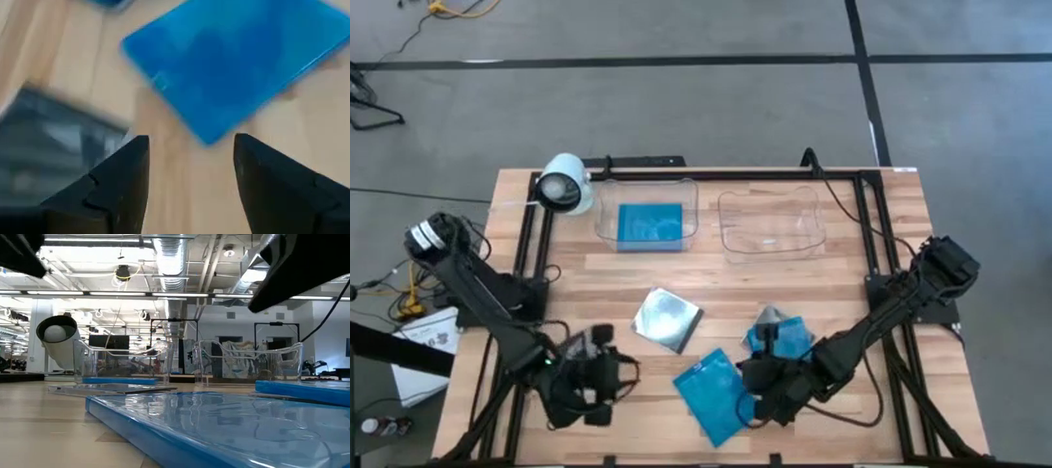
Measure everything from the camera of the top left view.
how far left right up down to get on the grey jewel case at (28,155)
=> Left 12.7 cm and down 8.3 cm
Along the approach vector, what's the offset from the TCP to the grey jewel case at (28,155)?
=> About 13.4 cm
